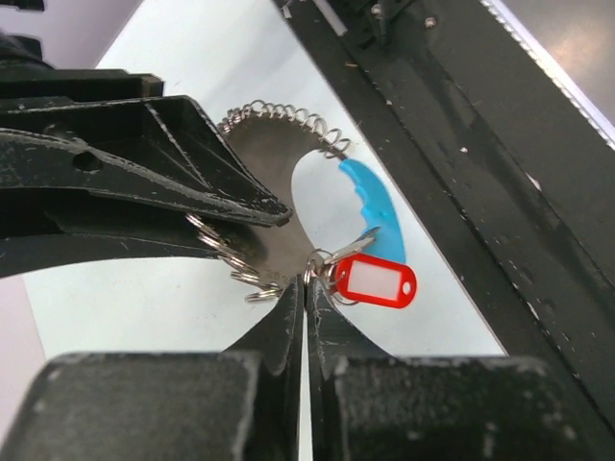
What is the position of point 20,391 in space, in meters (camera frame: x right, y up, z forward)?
(-0.496, -0.270, 0.636)

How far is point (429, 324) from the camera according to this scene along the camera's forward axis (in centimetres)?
36.2

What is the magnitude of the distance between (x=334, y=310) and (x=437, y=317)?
0.941 ft

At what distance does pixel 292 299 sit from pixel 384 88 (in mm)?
332

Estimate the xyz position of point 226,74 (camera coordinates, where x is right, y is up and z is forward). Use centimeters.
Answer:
(-11.2, 21.1, 49.5)

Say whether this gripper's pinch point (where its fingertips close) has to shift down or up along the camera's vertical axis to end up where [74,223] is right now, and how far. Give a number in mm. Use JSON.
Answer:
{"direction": "up", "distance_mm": 22}

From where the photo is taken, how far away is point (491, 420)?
0.031m

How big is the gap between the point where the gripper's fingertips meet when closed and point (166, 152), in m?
0.087

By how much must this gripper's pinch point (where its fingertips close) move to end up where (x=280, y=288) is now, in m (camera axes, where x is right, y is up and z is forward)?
(-0.013, -0.009, 0.033)

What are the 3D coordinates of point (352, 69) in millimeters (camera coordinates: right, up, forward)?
(46, 181, 413)

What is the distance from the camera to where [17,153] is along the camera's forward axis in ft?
0.423

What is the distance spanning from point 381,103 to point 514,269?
210 millimetres

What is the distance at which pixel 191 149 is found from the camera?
0.592 ft

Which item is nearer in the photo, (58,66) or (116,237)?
(116,237)

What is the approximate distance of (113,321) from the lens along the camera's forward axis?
60.1 centimetres

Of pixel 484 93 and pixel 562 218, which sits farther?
pixel 484 93

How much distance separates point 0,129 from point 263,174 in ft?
0.444

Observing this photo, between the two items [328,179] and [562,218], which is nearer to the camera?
[562,218]

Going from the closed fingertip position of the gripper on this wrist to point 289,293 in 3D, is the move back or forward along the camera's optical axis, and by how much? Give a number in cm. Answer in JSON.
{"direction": "back", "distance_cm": 3.2}

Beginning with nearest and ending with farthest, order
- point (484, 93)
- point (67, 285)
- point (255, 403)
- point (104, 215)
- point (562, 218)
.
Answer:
point (255, 403) < point (104, 215) < point (562, 218) < point (484, 93) < point (67, 285)

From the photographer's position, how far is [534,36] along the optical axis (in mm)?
320

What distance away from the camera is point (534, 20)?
0.321 m

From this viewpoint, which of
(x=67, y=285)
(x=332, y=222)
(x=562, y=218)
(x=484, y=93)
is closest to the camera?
(x=562, y=218)

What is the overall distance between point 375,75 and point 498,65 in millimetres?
117

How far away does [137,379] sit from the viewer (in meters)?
0.033

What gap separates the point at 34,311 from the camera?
2.358 feet

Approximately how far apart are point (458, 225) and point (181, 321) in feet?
1.274
